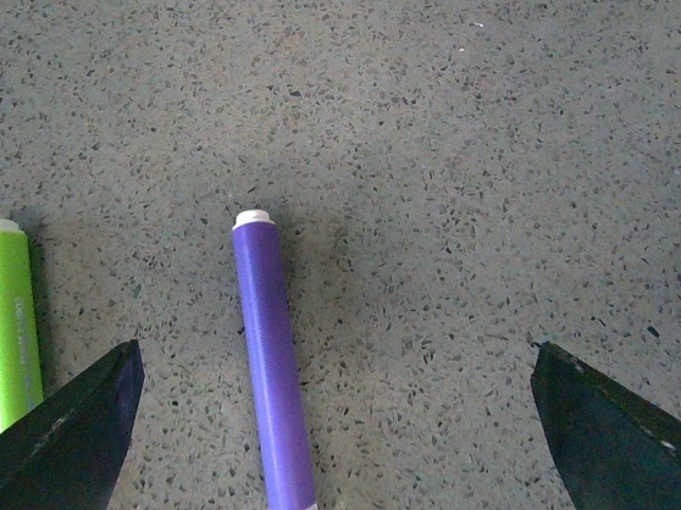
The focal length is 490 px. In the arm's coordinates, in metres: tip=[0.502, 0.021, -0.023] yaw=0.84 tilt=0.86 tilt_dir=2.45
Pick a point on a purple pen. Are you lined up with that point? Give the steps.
Purple pen: pixel (256, 239)
Going straight down, the gripper lands at: (321, 389)
Gap right in the picture ≈ -0.022 m
Gap up in the picture ≈ 0.047 m
Picture right, in the arm's axes = (cos(yaw), sin(yaw)) = (cos(0.84), sin(0.84)) = (0.667, 0.745)
Picture up, in the arm's axes = (-sin(yaw), cos(yaw)) = (-0.745, 0.667)
Move = gap right · picture right + gap up · picture up = -0.022 · (0.667, 0.745) + 0.047 · (-0.745, 0.667) = (-0.050, 0.015) m
Target = tip + move = (0.502, 0.021) + (-0.050, 0.015) = (0.452, 0.036) m
Length of the move = √((-0.050)² + 0.015²) = 0.052 m
Lined up (within 0.02 m)? 0.052 ≥ 0.02, so no
